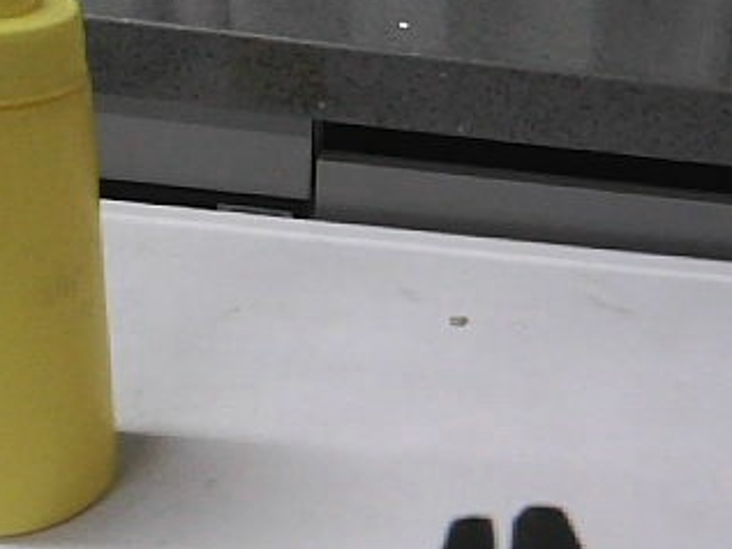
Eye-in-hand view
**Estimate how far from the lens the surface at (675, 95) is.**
53.4 centimetres

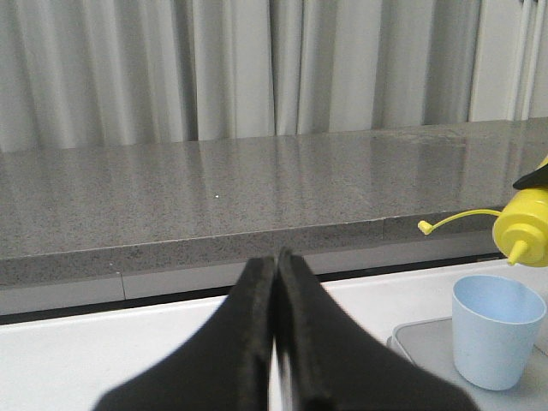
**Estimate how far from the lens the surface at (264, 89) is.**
113.4 centimetres

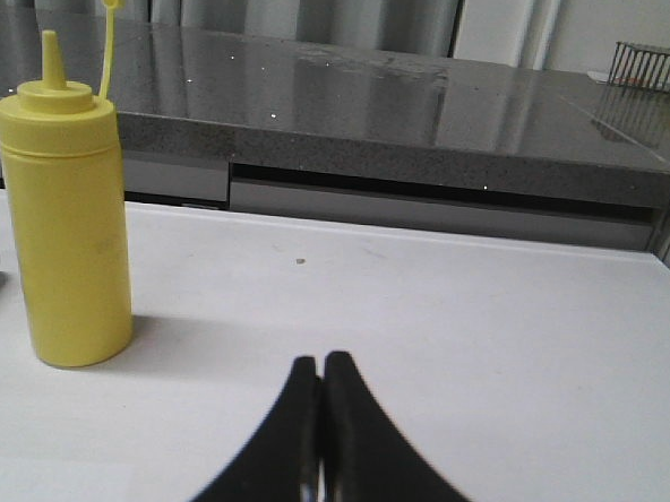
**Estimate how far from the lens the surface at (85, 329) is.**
34.1 centimetres

